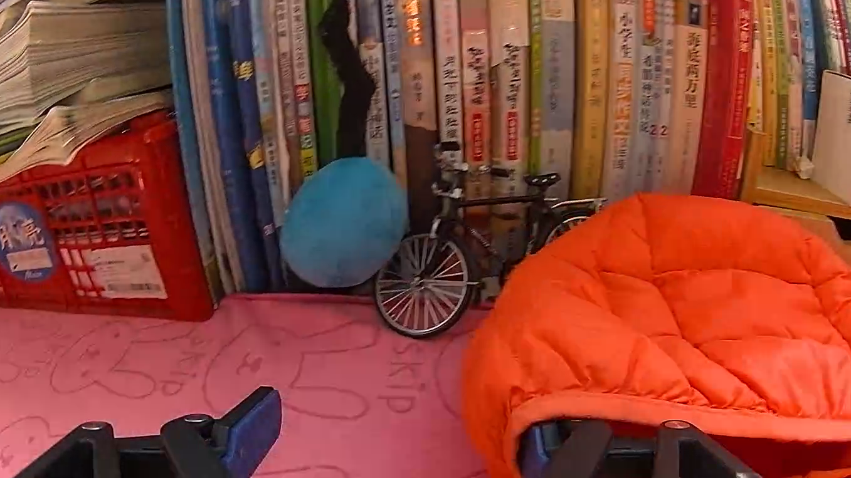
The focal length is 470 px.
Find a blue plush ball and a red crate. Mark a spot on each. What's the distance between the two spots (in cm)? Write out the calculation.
Blue plush ball: pixel (347, 218), depth ~ 24.3 cm
Red crate: pixel (58, 238), depth ~ 28.8 cm
Offset in the image plane ~ 22.8 cm
Depth offset = 28.8 - 24.3 = 4.5 cm
Distance = sqrt(offset in the image plane**2 + depth offset**2) = sqrt(22.8**2 + 4.5**2) = 23.2 cm
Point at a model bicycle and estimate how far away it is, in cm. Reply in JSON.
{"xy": [430, 280], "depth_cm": 26.8}
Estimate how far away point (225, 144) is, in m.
0.256
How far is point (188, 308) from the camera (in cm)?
29.3
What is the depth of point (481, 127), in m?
0.272
